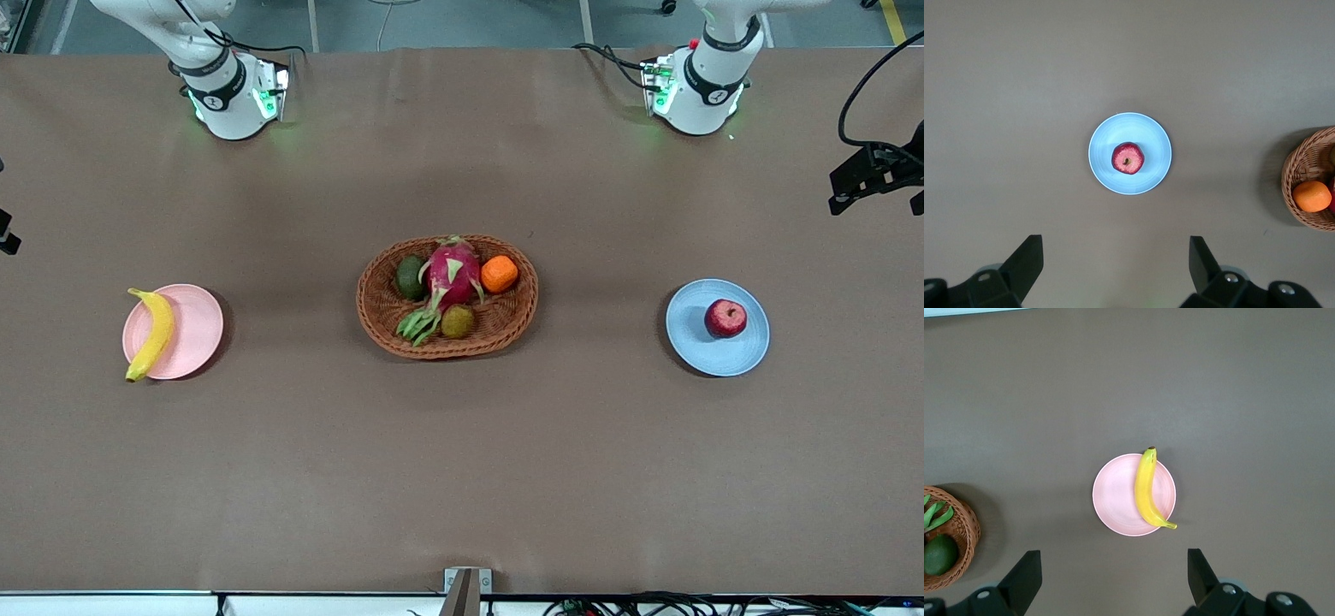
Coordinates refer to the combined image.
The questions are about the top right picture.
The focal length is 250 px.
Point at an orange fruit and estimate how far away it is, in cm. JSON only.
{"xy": [1311, 196], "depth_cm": 55.1}
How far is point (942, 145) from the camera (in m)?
0.631
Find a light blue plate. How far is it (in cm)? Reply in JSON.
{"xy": [1103, 137], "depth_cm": 60.7}
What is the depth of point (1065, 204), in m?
0.647
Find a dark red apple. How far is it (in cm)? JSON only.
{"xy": [1127, 159], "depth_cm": 53.8}
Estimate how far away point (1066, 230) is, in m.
0.658
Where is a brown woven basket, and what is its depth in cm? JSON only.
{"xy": [1303, 167], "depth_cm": 59.8}
